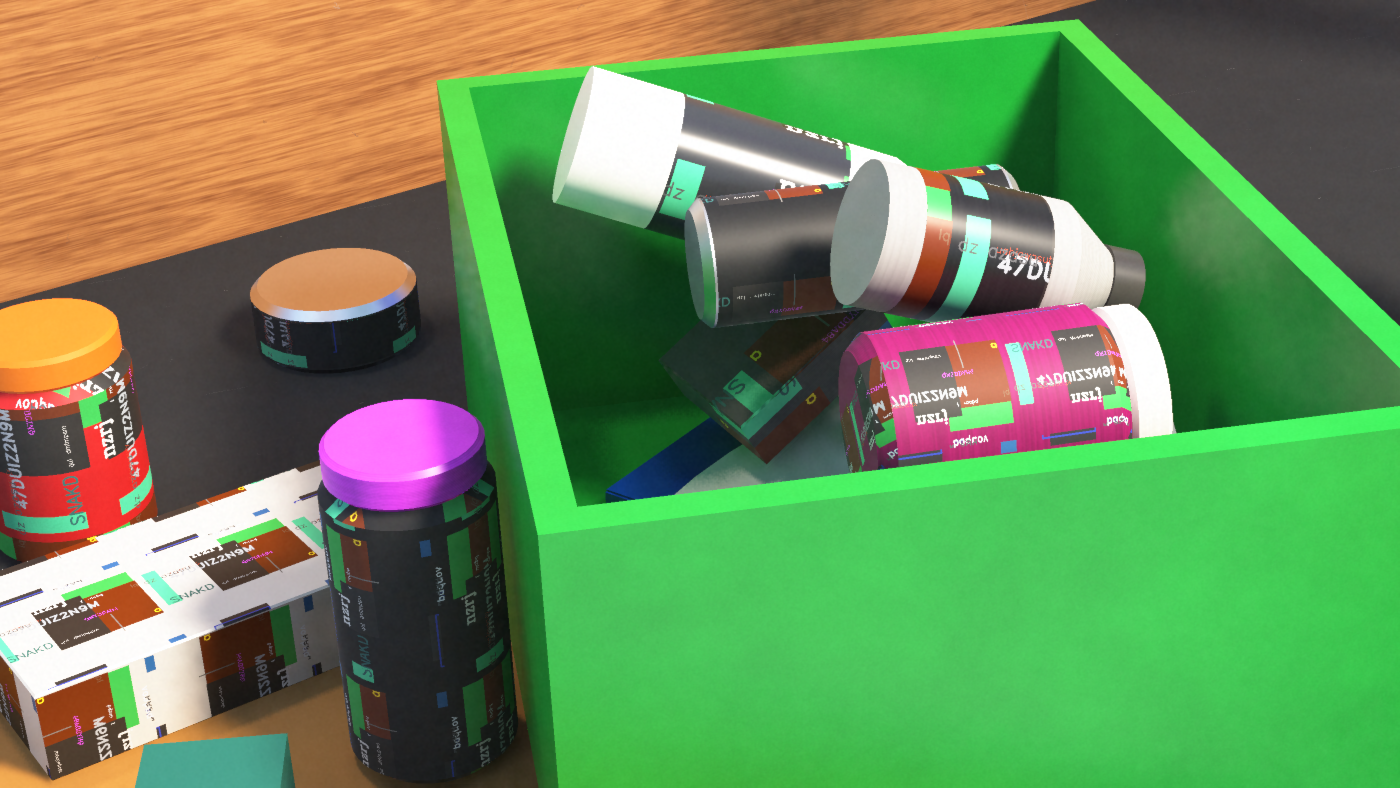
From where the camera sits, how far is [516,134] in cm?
101.1

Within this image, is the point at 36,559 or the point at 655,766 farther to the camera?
the point at 36,559

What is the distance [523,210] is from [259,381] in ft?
0.625

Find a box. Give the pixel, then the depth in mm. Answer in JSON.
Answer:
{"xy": [766, 373], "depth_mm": 966}

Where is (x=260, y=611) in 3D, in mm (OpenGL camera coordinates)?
(-170, -84, -868)

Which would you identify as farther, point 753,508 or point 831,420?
point 831,420

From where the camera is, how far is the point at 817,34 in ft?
4.853

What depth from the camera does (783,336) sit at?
0.975 m

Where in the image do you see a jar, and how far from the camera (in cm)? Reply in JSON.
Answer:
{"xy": [418, 589], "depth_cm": 78.5}

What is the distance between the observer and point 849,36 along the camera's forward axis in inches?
58.88

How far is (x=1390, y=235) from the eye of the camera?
1.237 metres

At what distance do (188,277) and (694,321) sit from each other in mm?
332

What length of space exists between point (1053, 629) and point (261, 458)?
1.566 feet

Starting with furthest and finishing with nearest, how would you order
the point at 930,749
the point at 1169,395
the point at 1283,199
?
the point at 1283,199 > the point at 1169,395 > the point at 930,749

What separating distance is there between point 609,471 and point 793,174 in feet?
0.564

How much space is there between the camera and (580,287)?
105.2cm

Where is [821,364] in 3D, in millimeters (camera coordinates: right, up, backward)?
(52, 13, -965)

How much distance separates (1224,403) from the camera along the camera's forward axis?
34.90 inches

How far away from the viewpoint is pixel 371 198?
4.374ft
